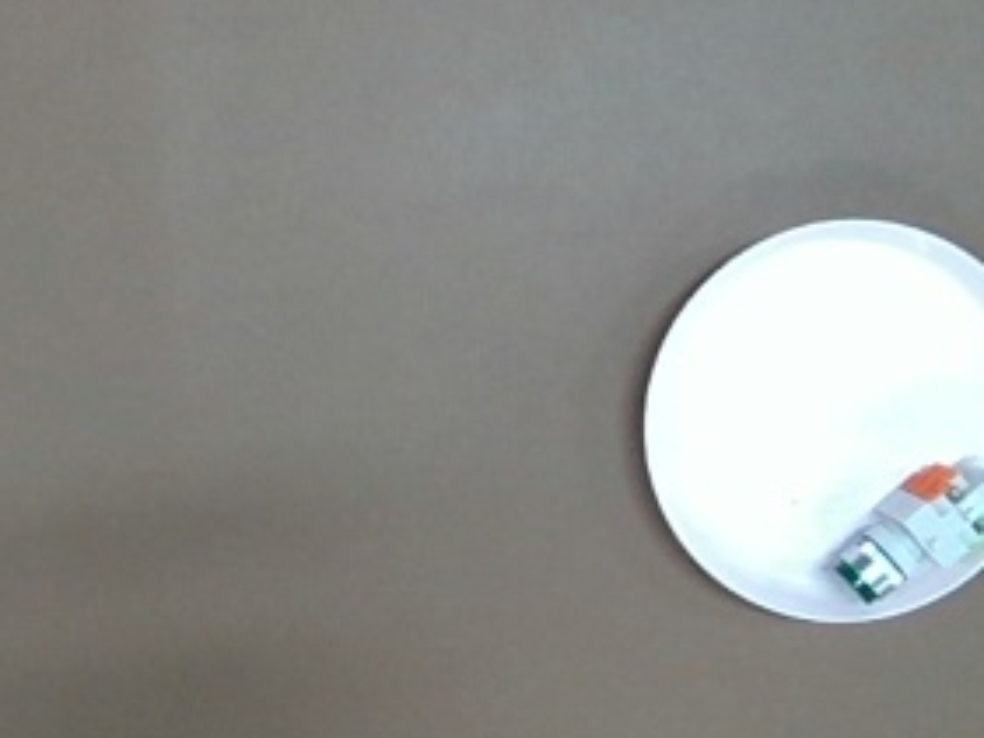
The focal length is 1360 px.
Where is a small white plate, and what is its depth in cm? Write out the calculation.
Location: (856, 351)
Edge pixels: (849, 222), (849, 620)
Size in pixels = 620 - 222 = 398 px
Real size: about 18.4 cm
Distance from the camera = focal length * real size / size in pixels = 1360 * 18.4 / 398 = 62.9 cm
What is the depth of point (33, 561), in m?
0.652
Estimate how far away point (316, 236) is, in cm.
63.0
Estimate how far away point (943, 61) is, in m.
0.611
